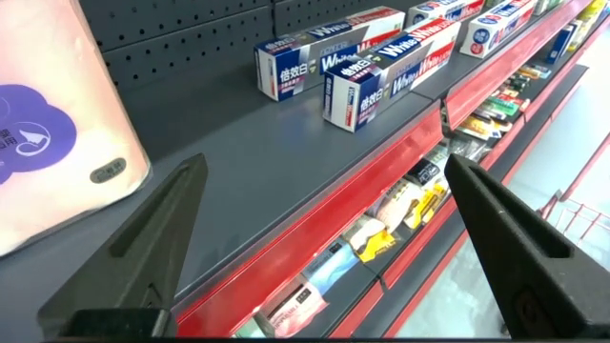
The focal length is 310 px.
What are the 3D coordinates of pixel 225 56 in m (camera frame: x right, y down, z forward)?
(-0.121, -0.183, 0.485)

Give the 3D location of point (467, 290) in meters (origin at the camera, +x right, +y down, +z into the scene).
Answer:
(0.595, 0.419, 1.132)

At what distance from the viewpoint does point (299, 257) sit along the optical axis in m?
0.257

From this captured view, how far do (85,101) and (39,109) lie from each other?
0.084 ft

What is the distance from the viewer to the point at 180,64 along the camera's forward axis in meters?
0.449

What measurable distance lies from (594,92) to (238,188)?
2.795 meters

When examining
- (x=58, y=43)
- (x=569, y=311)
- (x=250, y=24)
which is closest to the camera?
(x=569, y=311)

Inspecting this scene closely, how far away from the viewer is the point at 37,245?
0.242m

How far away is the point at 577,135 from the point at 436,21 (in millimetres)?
2029

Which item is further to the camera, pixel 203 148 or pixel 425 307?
pixel 425 307

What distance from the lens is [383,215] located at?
0.713 m

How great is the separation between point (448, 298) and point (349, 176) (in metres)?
1.056

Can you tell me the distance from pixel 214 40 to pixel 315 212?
342mm

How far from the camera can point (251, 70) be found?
43.9cm

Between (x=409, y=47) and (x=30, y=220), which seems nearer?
(x=30, y=220)

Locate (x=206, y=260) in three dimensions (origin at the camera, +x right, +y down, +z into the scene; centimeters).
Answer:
(-7.0, 6.2, 22.6)

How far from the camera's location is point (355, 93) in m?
0.294

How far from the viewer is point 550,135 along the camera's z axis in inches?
71.86

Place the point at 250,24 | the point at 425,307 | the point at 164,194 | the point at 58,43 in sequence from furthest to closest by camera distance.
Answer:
the point at 425,307, the point at 250,24, the point at 58,43, the point at 164,194

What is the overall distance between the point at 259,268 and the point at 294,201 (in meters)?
0.061

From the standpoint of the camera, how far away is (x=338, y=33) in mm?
384

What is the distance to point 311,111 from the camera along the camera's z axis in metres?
0.357

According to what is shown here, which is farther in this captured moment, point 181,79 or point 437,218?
point 437,218
